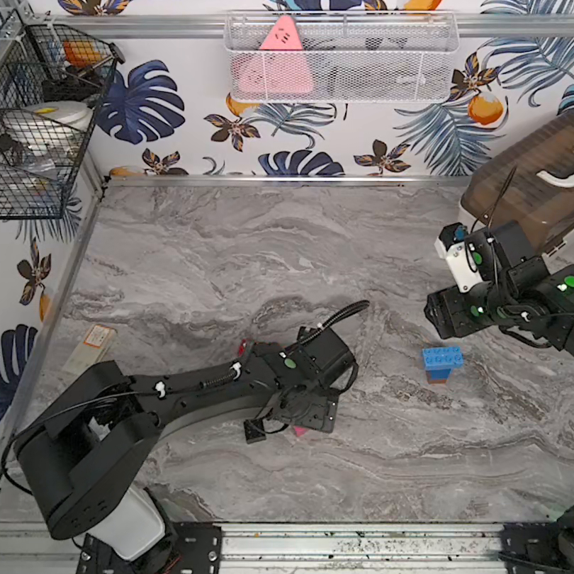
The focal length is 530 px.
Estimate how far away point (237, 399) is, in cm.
55.6
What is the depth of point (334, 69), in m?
0.970
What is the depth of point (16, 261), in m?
0.971
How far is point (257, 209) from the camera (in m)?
1.194
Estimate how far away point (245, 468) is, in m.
0.843
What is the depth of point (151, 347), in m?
0.978
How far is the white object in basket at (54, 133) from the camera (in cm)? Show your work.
Real span ~ 11.0 cm
Endpoints: (18, 133), (89, 133)
Span in pixels = 89 - 18 = 71 px
Distance from the camera = focal length * real span / span in pixels = 530 * 11.0 / 71 = 82.1 cm
